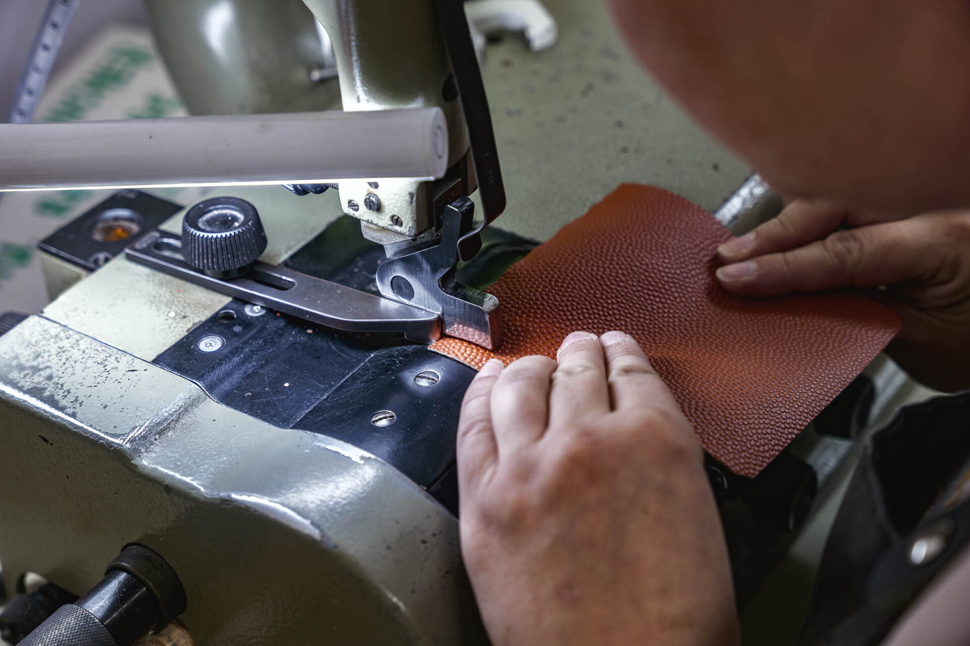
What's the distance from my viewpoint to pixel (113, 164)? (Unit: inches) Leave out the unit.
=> 14.4
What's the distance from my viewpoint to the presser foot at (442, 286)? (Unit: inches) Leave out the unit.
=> 15.9
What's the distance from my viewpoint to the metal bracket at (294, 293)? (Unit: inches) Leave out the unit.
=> 16.8
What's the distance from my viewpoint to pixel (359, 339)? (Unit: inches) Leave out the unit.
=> 16.6
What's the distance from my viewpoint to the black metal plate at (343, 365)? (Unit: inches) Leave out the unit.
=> 16.2
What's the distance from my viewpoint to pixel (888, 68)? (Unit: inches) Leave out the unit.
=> 11.8
